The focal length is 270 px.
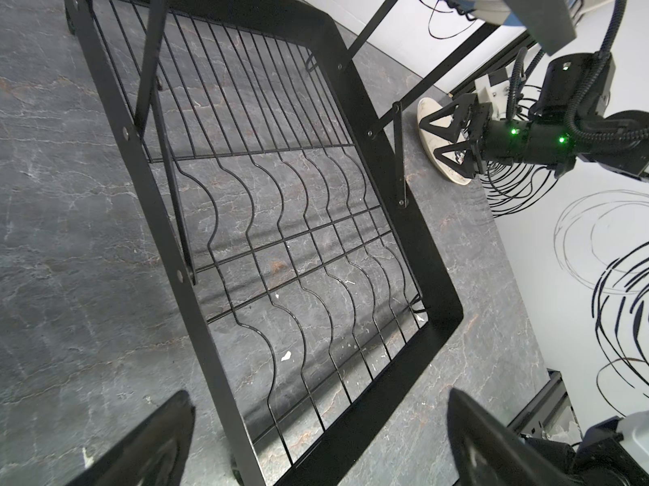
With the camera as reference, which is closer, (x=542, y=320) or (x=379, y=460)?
(x=379, y=460)

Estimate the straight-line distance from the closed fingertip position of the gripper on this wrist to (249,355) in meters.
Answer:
0.162

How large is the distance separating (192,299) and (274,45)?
36.1 cm

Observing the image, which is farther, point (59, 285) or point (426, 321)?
point (426, 321)

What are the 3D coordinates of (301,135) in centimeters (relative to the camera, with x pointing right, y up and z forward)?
(-3.0, 12.9, 35.3)

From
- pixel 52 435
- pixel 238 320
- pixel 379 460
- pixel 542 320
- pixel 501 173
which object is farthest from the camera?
pixel 501 173

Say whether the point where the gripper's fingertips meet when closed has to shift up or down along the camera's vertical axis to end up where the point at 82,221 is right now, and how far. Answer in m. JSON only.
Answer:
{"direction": "up", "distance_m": 0.066}

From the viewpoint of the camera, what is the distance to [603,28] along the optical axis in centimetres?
58.8

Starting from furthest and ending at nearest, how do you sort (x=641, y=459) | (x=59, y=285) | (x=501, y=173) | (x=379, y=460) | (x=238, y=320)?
(x=501, y=173) → (x=641, y=459) → (x=379, y=460) → (x=238, y=320) → (x=59, y=285)

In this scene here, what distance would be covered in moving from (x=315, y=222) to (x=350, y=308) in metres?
0.102

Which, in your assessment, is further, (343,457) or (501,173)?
(501,173)

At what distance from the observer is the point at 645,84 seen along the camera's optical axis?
53.9 cm

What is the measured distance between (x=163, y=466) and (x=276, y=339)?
179 millimetres

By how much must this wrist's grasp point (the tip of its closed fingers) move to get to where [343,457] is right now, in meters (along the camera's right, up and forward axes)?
(0.015, -0.093, 0.102)

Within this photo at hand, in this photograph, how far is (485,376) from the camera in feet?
1.484

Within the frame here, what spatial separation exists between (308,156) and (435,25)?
0.512 meters

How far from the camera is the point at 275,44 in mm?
382

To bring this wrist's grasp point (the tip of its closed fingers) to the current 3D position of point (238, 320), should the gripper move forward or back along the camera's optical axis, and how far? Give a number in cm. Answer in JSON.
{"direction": "forward", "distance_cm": 14.6}

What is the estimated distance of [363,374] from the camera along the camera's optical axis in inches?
11.94

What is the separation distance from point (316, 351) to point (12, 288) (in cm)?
22.8

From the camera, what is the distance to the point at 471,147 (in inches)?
16.96

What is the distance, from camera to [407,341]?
36.0 cm

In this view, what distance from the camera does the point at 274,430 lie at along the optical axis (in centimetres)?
23.1

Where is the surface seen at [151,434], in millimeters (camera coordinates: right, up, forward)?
(-46, -48, 72)

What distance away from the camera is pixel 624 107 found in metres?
0.560

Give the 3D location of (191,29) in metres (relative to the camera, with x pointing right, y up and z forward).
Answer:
(-0.145, 0.218, 0.300)

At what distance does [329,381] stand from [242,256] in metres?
0.146
